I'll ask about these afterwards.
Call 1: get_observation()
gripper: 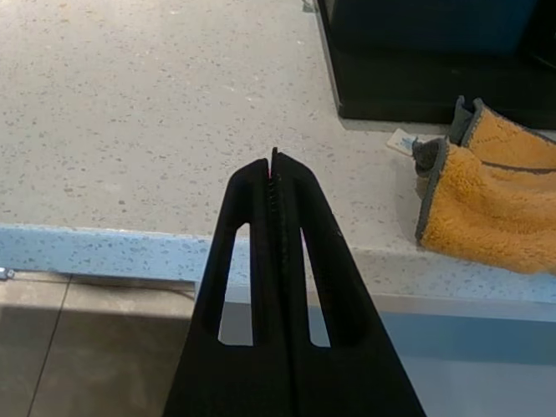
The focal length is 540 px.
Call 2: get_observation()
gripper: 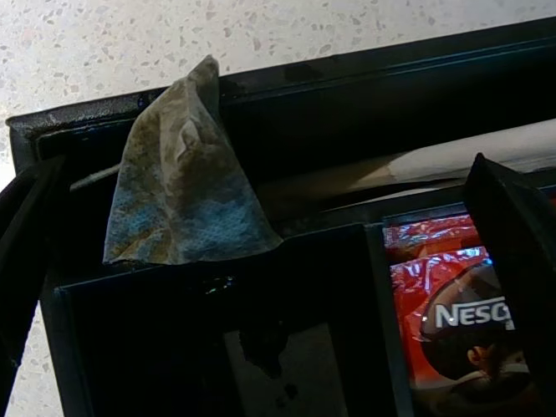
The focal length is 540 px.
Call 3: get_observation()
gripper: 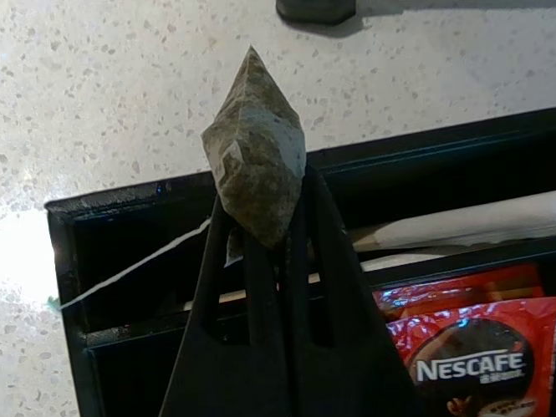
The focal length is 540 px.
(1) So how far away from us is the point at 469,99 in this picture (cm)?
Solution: 28 cm.
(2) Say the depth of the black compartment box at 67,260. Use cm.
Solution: 15 cm.
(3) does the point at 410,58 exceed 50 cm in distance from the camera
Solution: Nope.
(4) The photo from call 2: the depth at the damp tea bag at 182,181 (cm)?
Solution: 11 cm.
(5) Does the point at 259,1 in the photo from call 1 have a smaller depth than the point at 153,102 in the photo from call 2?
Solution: Nope.
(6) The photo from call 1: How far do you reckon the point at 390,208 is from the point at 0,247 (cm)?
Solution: 22 cm.
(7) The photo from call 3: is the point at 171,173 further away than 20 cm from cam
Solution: Yep.
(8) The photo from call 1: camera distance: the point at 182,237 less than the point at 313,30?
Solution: Yep.
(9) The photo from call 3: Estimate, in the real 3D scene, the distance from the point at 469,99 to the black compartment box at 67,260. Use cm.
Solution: 21 cm.
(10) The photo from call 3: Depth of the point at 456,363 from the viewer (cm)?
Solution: 19 cm.
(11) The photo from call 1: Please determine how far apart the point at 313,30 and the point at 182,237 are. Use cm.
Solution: 25 cm.
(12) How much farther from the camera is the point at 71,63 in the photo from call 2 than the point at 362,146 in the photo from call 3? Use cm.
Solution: 6 cm.
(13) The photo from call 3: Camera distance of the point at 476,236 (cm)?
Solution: 18 cm.
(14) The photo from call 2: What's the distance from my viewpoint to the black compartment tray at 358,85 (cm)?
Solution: 14 cm.
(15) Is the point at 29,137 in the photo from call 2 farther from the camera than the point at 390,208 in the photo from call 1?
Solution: Nope.
